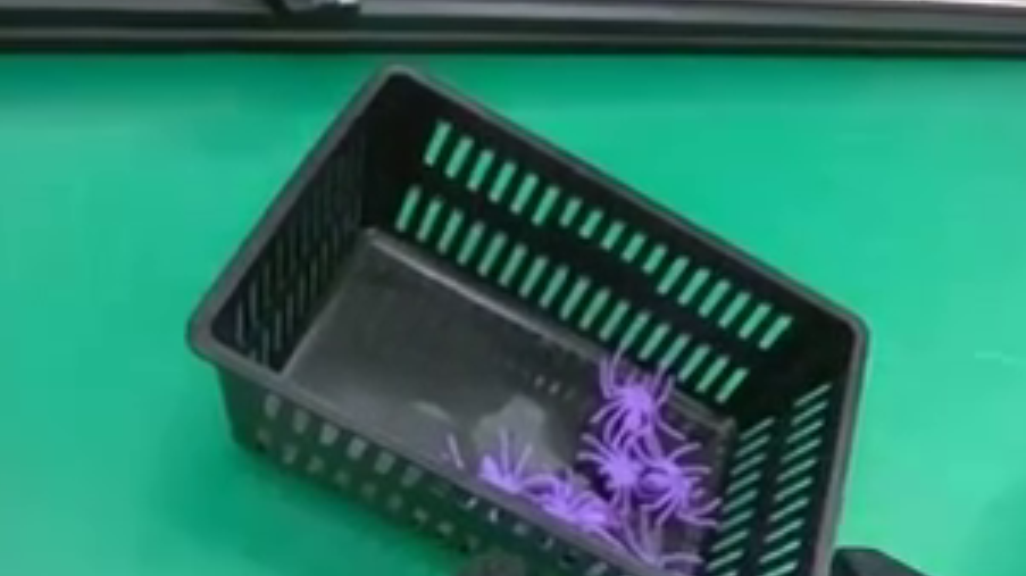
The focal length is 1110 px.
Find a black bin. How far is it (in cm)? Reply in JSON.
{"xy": [536, 352], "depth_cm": 32.6}
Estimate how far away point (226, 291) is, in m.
0.234
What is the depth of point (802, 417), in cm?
30.8
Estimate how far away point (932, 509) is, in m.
0.367
